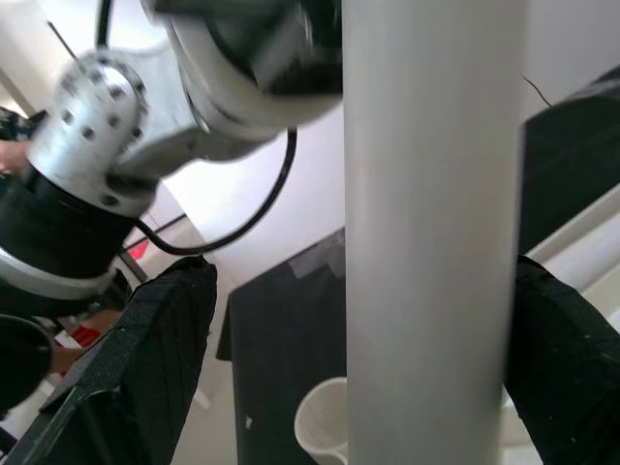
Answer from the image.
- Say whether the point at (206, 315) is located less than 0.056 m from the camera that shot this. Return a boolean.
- False
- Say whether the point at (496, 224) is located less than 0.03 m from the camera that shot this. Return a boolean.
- False
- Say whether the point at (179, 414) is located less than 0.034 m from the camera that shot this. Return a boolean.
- False
